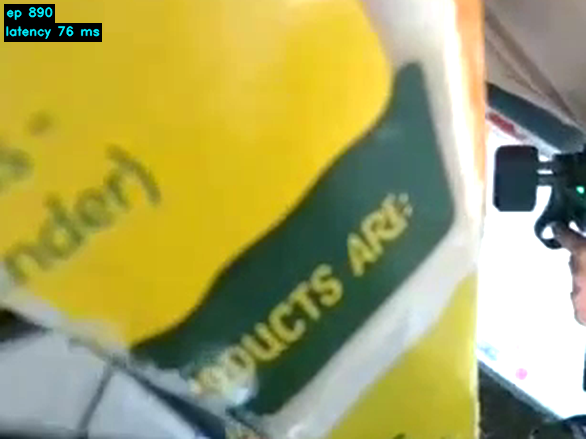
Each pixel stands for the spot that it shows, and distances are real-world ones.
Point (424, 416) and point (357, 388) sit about 1.0 cm from each other.
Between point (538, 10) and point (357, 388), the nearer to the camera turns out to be point (357, 388).
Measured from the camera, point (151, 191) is 5.0 cm away.
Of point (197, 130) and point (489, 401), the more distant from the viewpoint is point (489, 401).
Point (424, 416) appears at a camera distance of 6.8 cm.
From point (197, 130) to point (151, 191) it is 0.6 cm.
